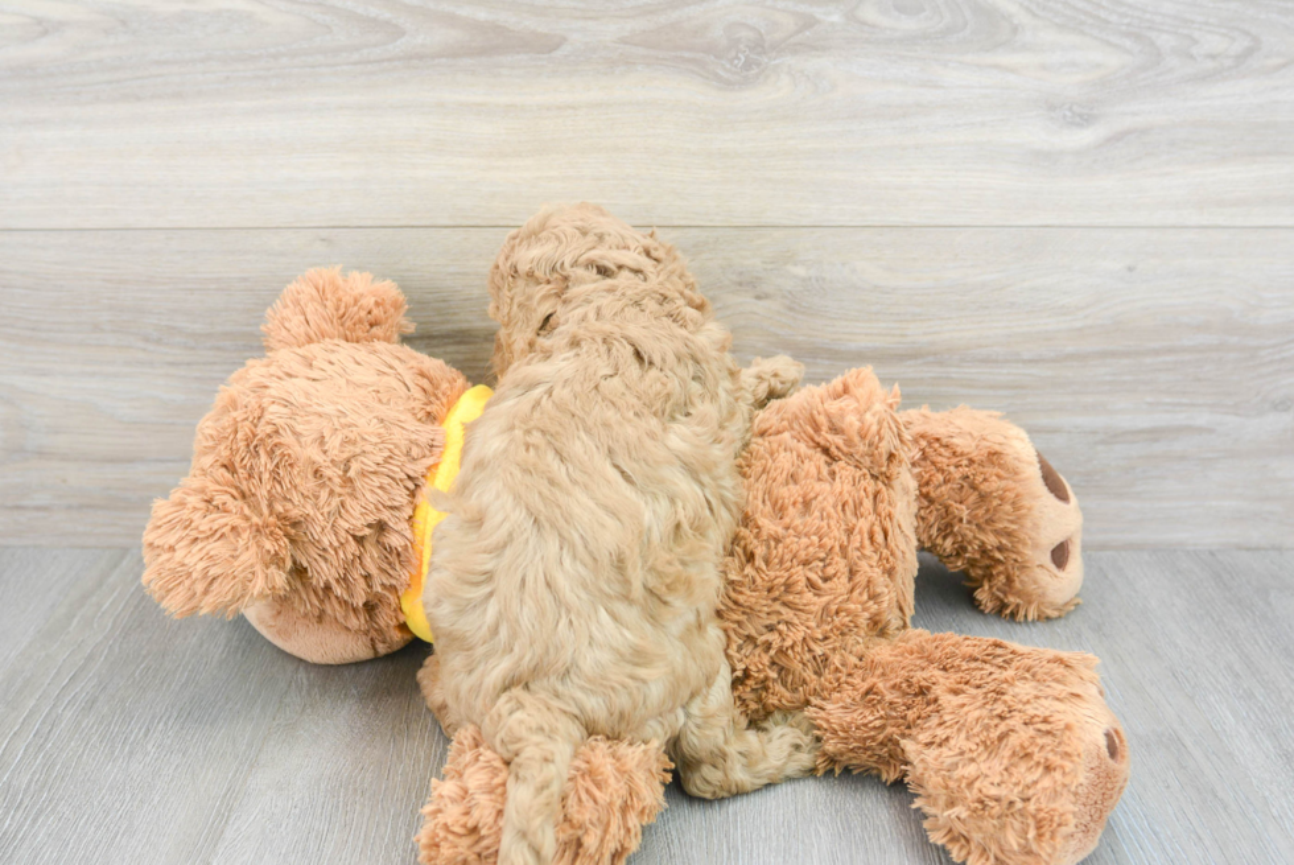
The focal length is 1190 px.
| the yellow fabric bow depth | 49.3 cm |
